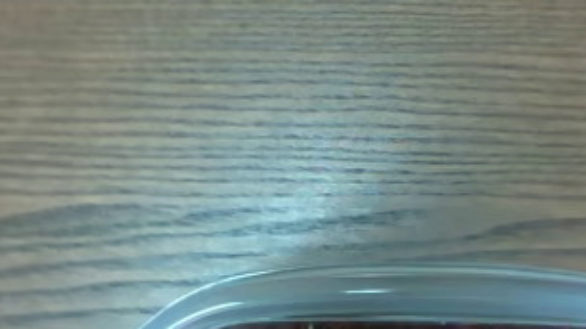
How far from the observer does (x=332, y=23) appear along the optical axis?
0.227m

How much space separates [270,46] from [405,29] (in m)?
0.049

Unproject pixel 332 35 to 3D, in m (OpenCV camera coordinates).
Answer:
(0.014, -0.047, 0.226)

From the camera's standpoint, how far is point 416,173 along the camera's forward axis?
21.6 cm

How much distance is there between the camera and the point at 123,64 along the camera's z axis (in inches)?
8.88

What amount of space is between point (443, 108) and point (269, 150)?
6.3 cm

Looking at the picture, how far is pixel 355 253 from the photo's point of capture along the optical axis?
0.694 ft

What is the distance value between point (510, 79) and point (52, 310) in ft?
0.587

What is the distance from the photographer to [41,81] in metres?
0.225

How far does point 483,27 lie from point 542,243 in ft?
0.262

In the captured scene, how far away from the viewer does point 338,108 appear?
22.1 centimetres

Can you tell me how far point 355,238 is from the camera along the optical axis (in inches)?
8.37

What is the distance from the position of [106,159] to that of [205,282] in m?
0.056

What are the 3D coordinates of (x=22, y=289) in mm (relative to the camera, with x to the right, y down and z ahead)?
(-93, 43, 211)

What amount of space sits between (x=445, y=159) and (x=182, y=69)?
0.099 metres

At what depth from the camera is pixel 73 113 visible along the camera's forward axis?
0.222m

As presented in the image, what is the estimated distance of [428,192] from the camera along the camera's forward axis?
215mm

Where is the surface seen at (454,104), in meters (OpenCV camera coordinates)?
(0.057, -0.021, 0.221)
